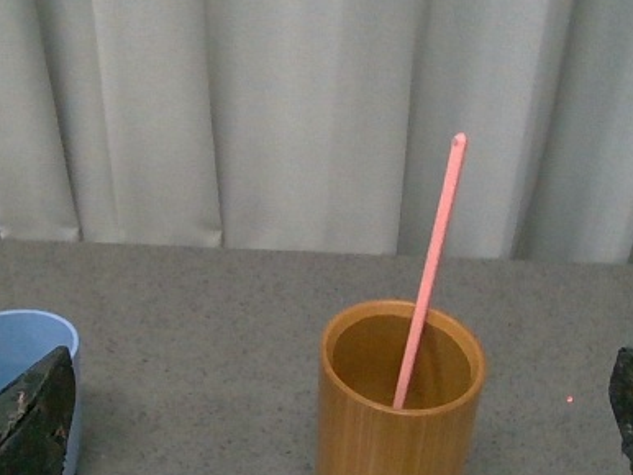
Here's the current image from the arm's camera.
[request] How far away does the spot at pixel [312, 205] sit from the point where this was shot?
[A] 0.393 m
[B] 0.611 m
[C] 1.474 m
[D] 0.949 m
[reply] B
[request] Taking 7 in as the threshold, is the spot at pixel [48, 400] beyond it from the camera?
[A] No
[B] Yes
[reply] A
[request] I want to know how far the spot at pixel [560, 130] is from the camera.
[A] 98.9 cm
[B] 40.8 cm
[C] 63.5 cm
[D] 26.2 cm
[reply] C
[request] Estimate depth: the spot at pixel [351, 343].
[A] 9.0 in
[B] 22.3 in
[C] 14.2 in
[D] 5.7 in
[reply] C
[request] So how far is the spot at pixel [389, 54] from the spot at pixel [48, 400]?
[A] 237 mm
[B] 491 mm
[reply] B
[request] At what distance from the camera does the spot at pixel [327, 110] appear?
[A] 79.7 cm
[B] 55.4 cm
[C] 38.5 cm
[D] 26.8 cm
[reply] B
